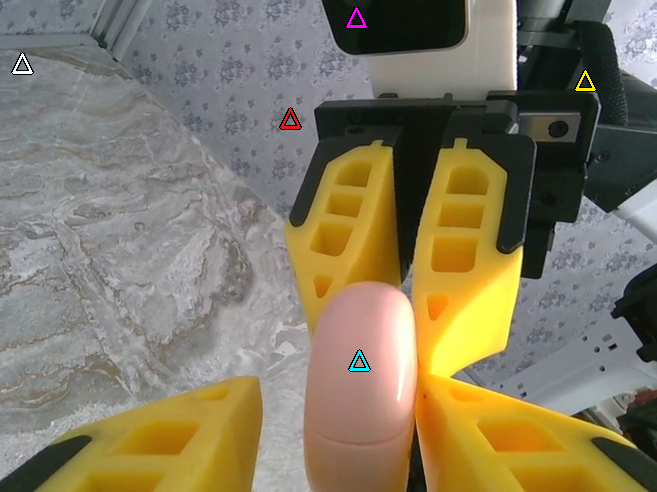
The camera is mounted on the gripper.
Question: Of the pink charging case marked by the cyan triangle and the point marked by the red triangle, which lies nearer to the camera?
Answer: The pink charging case marked by the cyan triangle

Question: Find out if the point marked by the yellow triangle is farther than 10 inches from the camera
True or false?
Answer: False

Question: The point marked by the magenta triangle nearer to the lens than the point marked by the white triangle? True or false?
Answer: True

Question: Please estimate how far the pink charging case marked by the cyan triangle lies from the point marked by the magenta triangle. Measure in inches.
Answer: 4.2 inches

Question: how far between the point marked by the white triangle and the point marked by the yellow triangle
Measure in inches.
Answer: 23.9 inches

